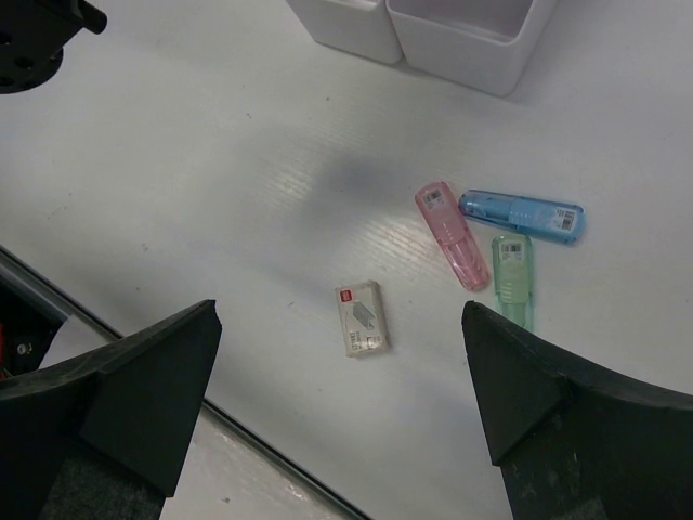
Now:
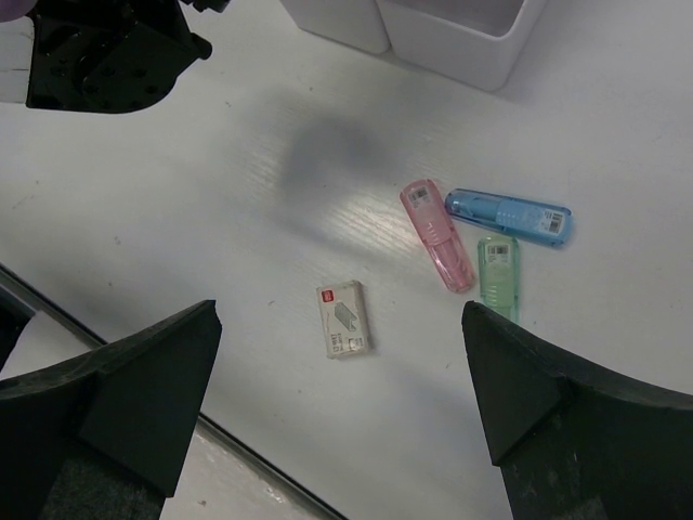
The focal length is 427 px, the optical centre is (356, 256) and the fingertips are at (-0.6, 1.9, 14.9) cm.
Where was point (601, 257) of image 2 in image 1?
[615, 253]
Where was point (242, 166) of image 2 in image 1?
[262, 173]
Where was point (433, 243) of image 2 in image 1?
[448, 243]
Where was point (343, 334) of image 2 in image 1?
[362, 332]
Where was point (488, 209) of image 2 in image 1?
[501, 209]
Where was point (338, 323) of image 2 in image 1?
[356, 322]
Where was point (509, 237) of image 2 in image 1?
[522, 236]
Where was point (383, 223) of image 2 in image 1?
[398, 225]
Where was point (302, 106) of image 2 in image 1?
[320, 115]
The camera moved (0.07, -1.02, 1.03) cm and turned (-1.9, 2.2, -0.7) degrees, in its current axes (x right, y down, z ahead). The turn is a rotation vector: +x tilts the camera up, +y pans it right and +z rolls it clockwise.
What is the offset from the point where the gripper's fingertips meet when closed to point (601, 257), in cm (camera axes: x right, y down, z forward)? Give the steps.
Same point in image 1: (615, 253)
Lens distortion: small
Without the rotation = (615, 253) rotated by (1.9, -2.2, 0.7) degrees = (593, 242)
Disparity in y = 242 − 257 = -15 px
Pixels from centre = 242 − 256 = -14 px
Depth = (focal length × move down − pixels from centre × move ahead) ÷ disparity = (427 × (-1.02) − (-14) × 1.03) ÷ (-15) = (-435.54 − (-14.42)) ÷ (-15) = -421.12 ÷ (-15) = 28.1 cm
Right of the camera ≈ 16.4 cm
Down from the camera ≈ 0.0 cm
From the fingertips = (right, down, depth) − fingertips = (16.4, 0.0, 28.1) − (-0.6, 1.9, 14.9) = (17.0, -1.9, 13.2) cm
Between the fingers? no
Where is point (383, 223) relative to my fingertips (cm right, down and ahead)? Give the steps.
Same point in image 1: (398, 225)
Lens distortion: small
Without the rotation = (398, 225) rotated by (1.9, -2.2, 0.7) degrees = (382, 211)
Disparity in y = 211 − 223 = -12 px
Pixels from centre = 211 − 256 = -45 px
Depth = (focal length × move down − pixels from centre × move ahead) ÷ disparity = (427 × (-1.02) − (-45) × 1.03) ÷ (-12) = (-435.54 − (-46.35)) ÷ (-12) = -389.19 ÷ (-12) = 32.4 cm
Right of the camera = (x − centre x) × depth ÷ focal length = (383 − 356) × 32.4 ÷ 427 = 2.0 cm
Down from the camera = (y − centre y) × depth ÷ focal length = (223 − 256) × 32.4 ÷ 427 = -2.5 cm
From the fingertips = (right, down, depth) − fingertips = (2.0, -2.5, 32.4) − (-0.6, 1.9, 14.9) = (2.6, -4.4, 17.5) cm
Between the fingers? no
